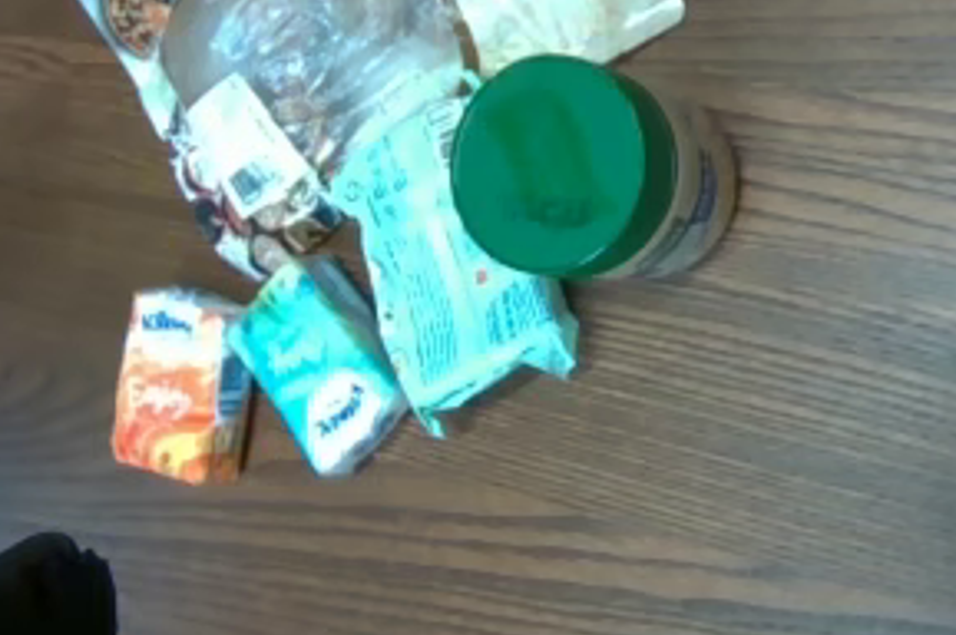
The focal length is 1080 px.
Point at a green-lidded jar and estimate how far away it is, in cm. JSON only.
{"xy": [597, 176], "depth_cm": 30.9}
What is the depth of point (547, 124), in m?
0.317
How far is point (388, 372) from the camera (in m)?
0.408
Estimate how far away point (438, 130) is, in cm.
40.8
